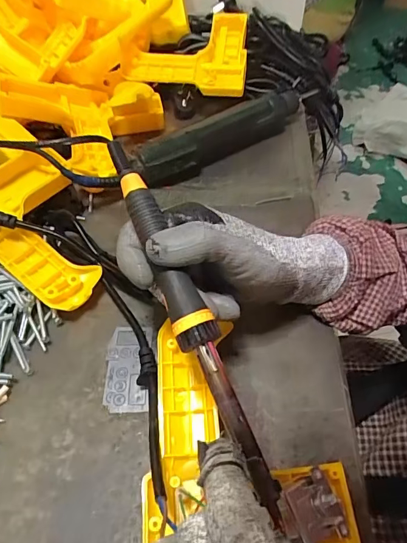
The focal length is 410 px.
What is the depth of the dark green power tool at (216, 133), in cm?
45.7
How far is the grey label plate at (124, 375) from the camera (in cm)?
31.1
